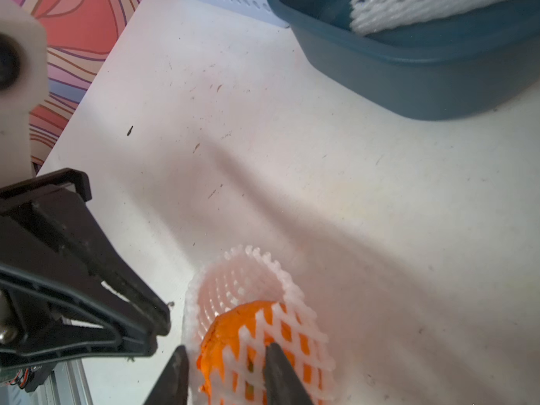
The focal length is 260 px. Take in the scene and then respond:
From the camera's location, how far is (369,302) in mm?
155

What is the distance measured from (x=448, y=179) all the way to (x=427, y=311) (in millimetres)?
67

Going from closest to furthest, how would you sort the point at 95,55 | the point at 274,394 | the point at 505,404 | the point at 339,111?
the point at 274,394 < the point at 505,404 < the point at 339,111 < the point at 95,55

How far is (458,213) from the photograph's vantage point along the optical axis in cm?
15.2

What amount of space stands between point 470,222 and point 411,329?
5.9 centimetres

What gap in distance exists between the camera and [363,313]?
0.508 feet

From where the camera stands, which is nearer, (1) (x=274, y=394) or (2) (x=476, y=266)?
(1) (x=274, y=394)

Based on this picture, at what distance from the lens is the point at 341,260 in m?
0.17

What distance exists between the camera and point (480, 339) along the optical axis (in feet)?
0.44

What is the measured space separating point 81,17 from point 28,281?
54.1cm

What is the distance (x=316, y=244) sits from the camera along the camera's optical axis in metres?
0.18

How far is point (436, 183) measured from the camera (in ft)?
0.53

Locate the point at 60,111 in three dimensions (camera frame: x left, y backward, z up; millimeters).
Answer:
(415, -459, 168)

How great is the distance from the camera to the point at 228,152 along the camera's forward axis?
0.23 metres

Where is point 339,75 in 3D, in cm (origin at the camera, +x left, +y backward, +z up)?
(-4.4, -18.5, 7.9)

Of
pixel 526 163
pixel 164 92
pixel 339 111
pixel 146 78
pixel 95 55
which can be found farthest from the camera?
pixel 95 55

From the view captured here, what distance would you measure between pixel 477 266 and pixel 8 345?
0.22 m

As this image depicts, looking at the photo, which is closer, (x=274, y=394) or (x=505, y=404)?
(x=274, y=394)

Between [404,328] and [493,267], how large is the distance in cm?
4.8

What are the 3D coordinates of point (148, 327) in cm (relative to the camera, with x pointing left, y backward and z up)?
(4.8, -9.4, -4.5)

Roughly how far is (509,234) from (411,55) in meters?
0.09

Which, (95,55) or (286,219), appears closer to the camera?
(286,219)

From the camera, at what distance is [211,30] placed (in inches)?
11.91
